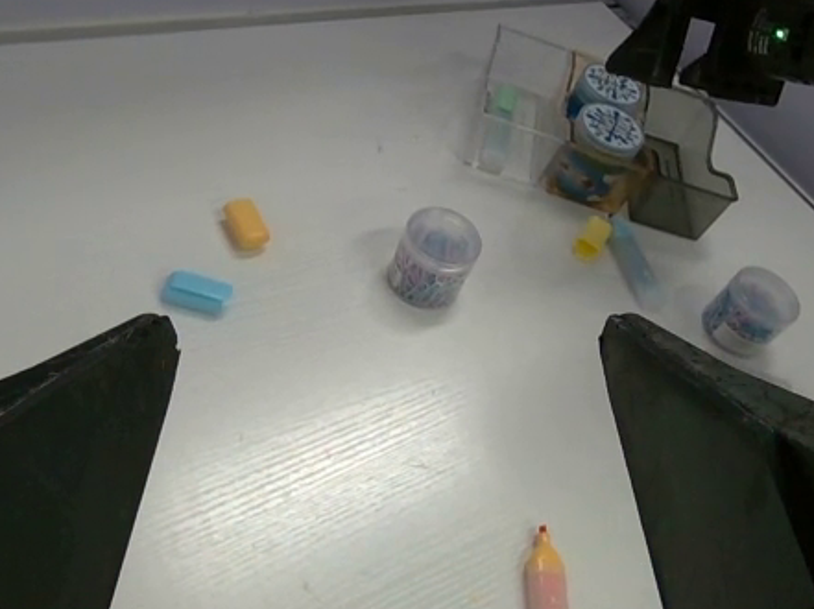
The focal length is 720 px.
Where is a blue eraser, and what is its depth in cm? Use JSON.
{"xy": [194, 292], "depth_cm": 48.3}
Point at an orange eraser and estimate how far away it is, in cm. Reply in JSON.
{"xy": [244, 220], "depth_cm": 53.5}
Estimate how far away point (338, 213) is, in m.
0.586
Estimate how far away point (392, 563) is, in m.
0.419
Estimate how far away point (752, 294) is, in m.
0.585
